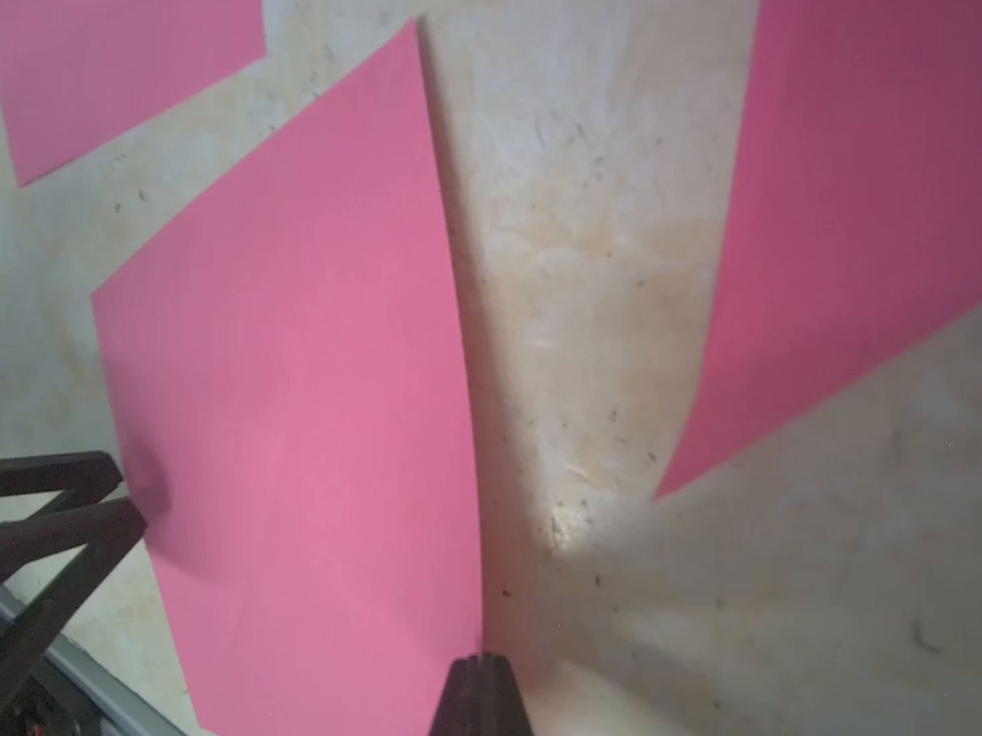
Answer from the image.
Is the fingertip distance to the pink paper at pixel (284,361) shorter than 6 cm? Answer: no
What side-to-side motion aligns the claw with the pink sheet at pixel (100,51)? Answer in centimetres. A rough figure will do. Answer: 13 left
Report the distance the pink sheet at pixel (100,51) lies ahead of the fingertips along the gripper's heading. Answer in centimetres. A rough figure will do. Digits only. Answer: 13
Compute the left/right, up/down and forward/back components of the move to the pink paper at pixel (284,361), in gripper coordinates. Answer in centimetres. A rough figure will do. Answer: 6 left, 4 up and 6 forward
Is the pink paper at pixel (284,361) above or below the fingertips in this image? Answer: above
